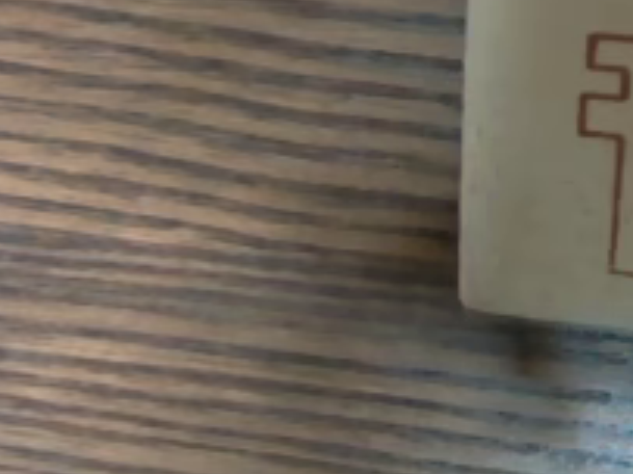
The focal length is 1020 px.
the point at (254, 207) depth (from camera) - 0.118 metres
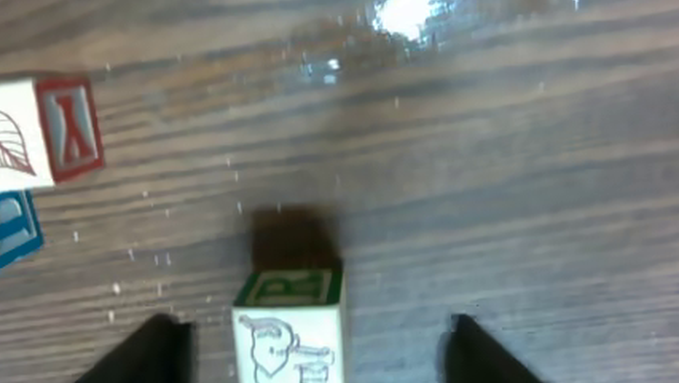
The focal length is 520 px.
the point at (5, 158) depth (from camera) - 0.134 metres
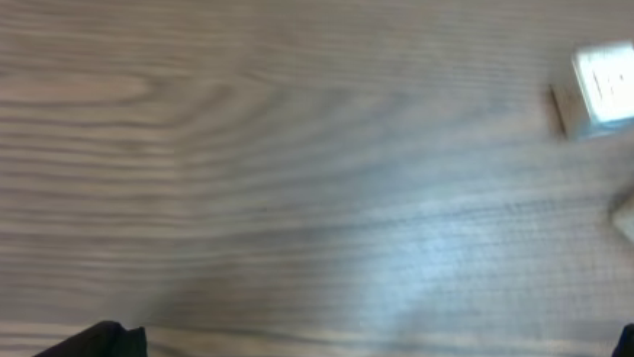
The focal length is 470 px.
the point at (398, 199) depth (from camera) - 0.231 metres
